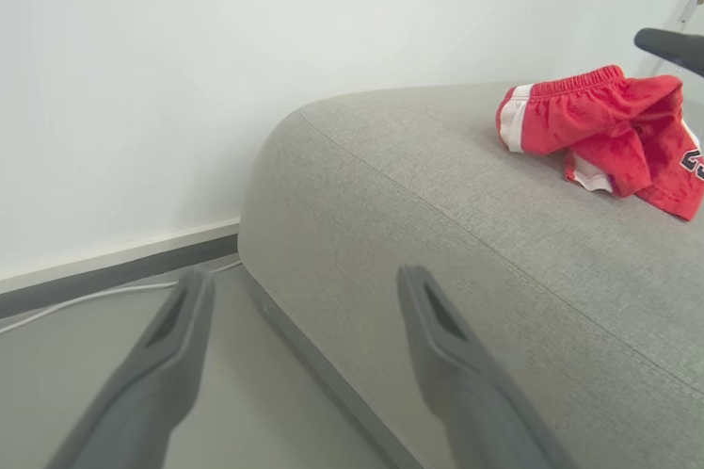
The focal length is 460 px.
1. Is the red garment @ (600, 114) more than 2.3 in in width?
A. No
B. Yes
B. Yes
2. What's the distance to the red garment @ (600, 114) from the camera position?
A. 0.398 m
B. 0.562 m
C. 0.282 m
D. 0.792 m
A. 0.398 m
